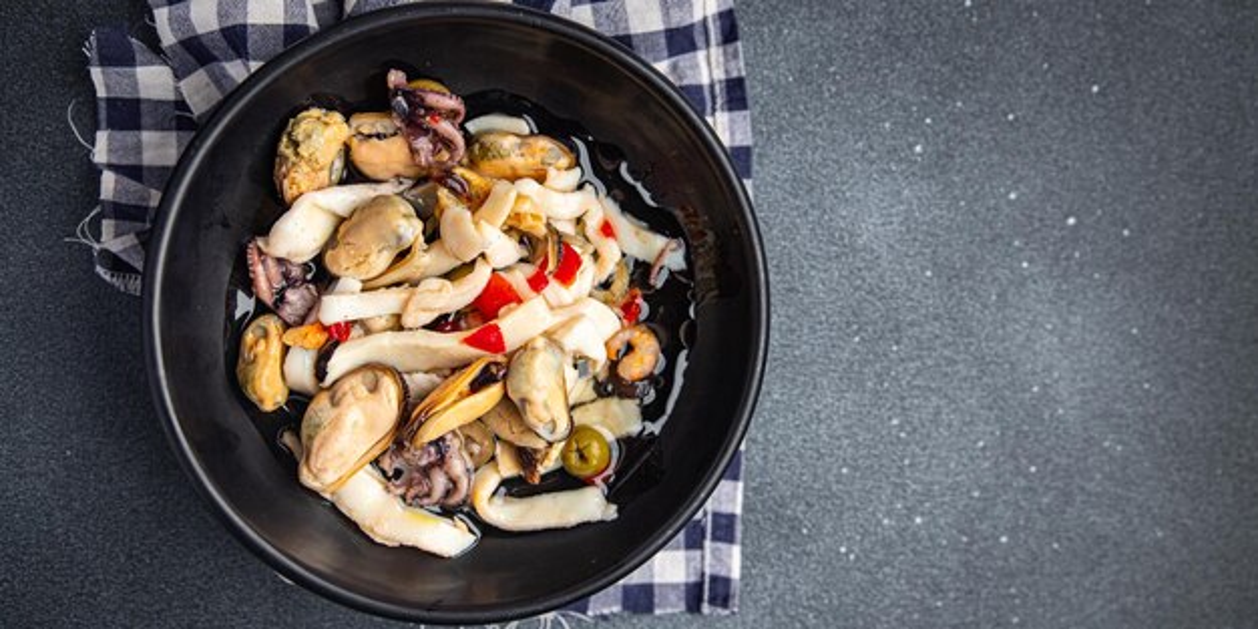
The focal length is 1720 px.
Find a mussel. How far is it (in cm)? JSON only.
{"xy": [350, 425], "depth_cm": 53.2}
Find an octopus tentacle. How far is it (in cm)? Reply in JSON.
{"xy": [429, 123], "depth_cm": 53.9}
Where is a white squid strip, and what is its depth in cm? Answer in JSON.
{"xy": [453, 344], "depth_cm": 54.4}
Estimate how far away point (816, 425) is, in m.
0.639
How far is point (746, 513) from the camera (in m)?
0.640
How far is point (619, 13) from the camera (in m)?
0.587
